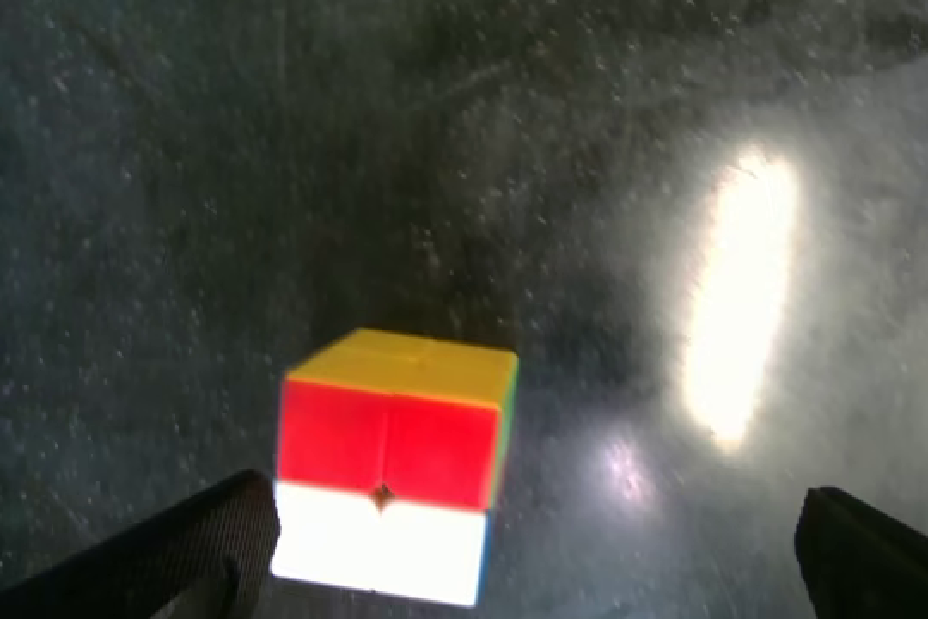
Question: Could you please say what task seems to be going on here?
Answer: The gripper appears to be getting into position to pick up a puzzle cube, or to have just let it go.

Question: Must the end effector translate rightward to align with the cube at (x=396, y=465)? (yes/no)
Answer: No

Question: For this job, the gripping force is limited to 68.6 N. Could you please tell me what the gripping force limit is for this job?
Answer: The gripping force limit is 68.6 N.

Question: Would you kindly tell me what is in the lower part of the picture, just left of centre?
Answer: It is a two-by-two puzzle cube with coloured faces.

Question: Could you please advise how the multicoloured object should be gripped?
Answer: Gently, by two opposite sides.

